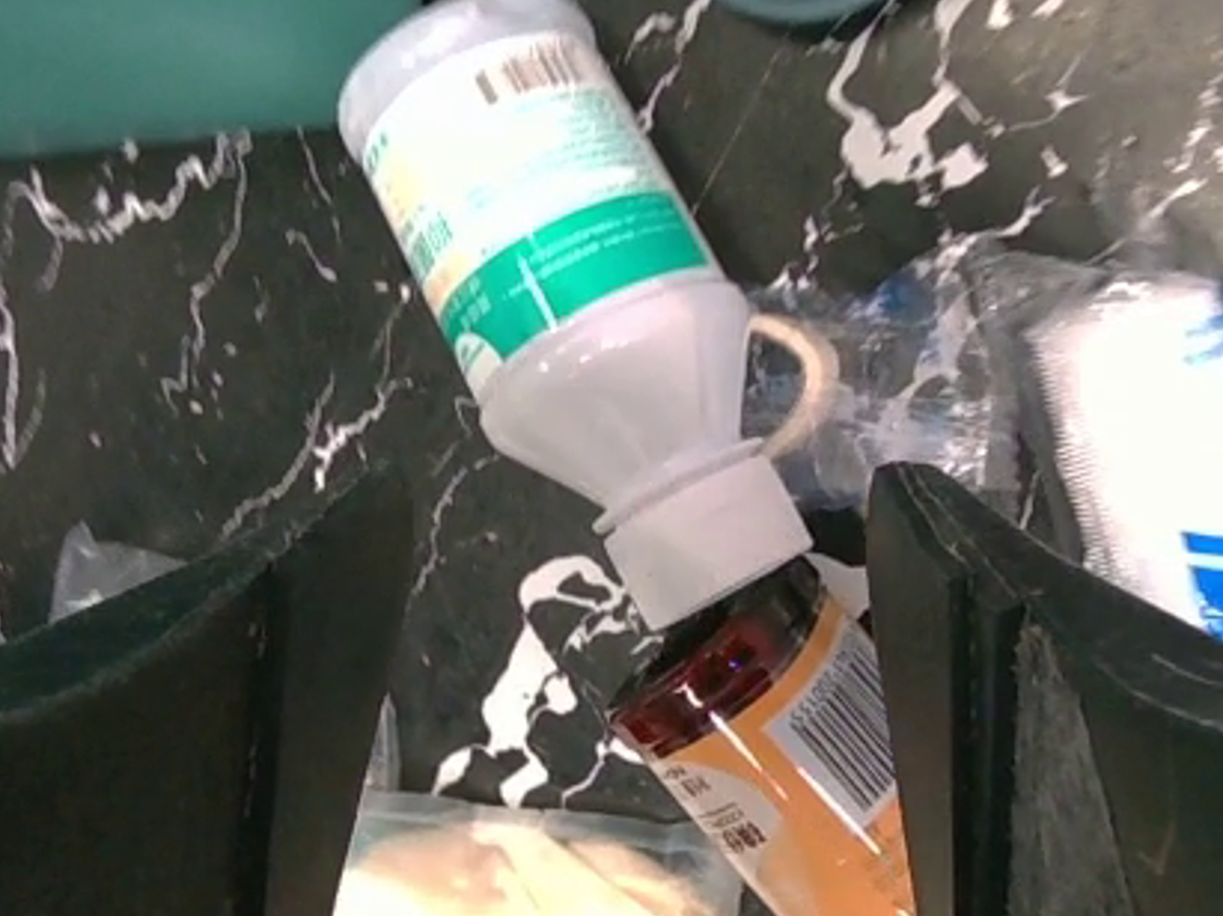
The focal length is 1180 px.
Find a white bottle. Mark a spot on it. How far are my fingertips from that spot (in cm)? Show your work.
Where the fingertips would meet: pixel (637, 482), depth ~ 14.9 cm
White bottle: pixel (575, 292), depth ~ 17.0 cm
Ahead = object depth - fingertip depth = 17.0 - 14.9 = 2.1 cm
Right of the fingertips ~ -1.0 cm
Down from the fingertips ~ -2.5 cm
Straight-line distance = sqrt(ahead**2 + right**2 + down**2) = sqrt(2.1**2 + (-1.0)**2 + (-2.5)**2) = 3.4 cm
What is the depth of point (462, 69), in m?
0.18
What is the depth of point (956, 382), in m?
0.21
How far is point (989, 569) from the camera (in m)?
0.10
